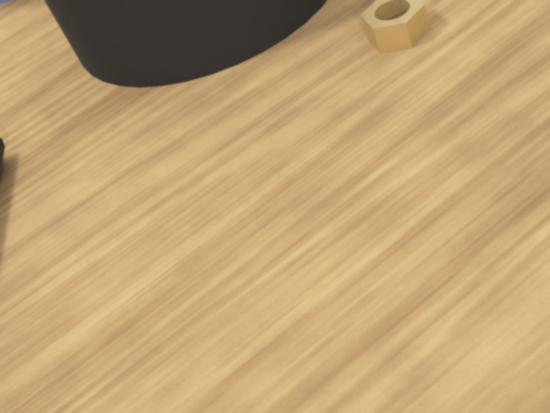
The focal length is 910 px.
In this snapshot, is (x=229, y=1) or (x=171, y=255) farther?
(x=229, y=1)

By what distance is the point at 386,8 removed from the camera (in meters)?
0.525

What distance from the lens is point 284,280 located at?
41.0 centimetres

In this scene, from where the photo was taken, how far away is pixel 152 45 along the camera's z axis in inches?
21.50

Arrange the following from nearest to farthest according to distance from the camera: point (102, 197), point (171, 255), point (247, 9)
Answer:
point (171, 255) < point (102, 197) < point (247, 9)

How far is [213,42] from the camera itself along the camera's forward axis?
1.787ft

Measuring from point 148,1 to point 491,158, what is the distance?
0.221 m

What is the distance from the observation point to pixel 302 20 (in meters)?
0.565

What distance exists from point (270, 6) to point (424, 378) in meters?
0.277

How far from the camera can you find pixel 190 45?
544 mm

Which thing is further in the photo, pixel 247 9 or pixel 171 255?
pixel 247 9

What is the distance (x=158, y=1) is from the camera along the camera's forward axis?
1.719 feet

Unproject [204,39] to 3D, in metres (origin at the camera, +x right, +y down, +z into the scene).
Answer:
(-0.042, -0.099, 0.542)

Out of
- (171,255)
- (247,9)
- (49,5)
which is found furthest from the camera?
(49,5)

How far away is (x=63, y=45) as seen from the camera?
0.652 meters

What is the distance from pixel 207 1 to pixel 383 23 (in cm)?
10.3

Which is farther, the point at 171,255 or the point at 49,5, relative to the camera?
the point at 49,5

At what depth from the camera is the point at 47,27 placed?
2.244 ft

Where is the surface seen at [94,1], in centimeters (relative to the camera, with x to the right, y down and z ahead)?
(-10.5, -12.0, 53.3)

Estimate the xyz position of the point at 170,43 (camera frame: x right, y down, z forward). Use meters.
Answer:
(-0.062, -0.097, 0.543)

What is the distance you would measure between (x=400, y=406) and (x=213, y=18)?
280mm

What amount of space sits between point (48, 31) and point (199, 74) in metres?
0.178

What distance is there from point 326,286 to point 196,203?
0.102 meters
